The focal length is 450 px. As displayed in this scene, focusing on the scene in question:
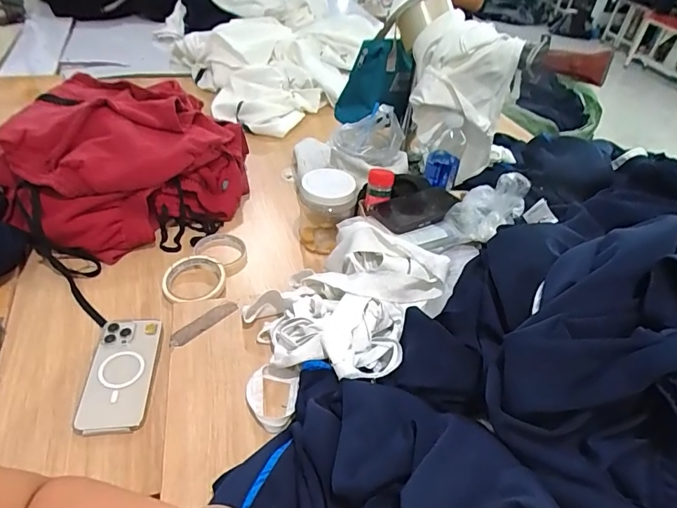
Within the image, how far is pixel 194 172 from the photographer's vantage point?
31.73 inches

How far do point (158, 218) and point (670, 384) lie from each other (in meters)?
0.744

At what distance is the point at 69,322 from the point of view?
2.106ft

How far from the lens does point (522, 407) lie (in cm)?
39.1

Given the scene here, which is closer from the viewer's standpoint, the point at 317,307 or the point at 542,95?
the point at 317,307

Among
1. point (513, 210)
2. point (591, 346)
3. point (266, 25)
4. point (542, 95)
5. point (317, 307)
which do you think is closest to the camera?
point (591, 346)

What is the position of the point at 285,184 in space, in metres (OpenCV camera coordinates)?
(-0.112, -0.147, 0.962)

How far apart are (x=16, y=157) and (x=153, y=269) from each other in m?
0.273

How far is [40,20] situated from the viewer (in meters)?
1.455

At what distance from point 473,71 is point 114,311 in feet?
2.246

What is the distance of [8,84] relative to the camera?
3.539 ft

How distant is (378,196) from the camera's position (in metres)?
0.739

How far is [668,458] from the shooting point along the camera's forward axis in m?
0.341

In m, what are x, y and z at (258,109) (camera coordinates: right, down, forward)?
(-0.198, -0.358, 1.117)

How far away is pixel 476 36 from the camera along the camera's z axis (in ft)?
2.450

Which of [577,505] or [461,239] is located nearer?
[577,505]

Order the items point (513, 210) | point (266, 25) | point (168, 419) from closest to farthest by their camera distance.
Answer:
point (168, 419) → point (513, 210) → point (266, 25)

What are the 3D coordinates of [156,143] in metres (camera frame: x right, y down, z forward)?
(-0.304, -0.184, 0.753)

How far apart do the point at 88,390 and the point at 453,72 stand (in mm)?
719

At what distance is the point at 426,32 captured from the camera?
785 millimetres

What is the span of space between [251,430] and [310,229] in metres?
0.423

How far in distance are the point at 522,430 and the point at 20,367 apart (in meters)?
0.597

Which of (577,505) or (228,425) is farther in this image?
(228,425)
